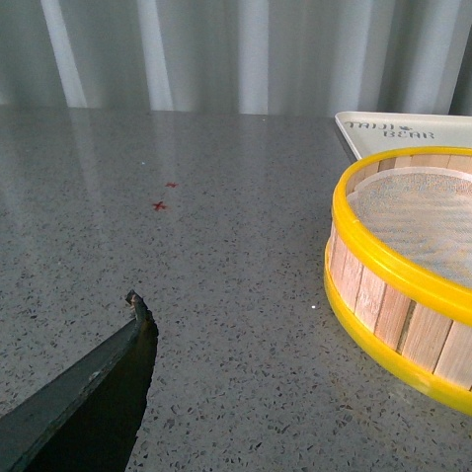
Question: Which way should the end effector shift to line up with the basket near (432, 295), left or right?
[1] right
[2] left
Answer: [1]

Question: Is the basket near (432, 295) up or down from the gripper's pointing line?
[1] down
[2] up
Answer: [1]

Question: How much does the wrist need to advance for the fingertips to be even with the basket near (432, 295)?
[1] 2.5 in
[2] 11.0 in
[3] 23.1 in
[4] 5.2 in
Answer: [1]

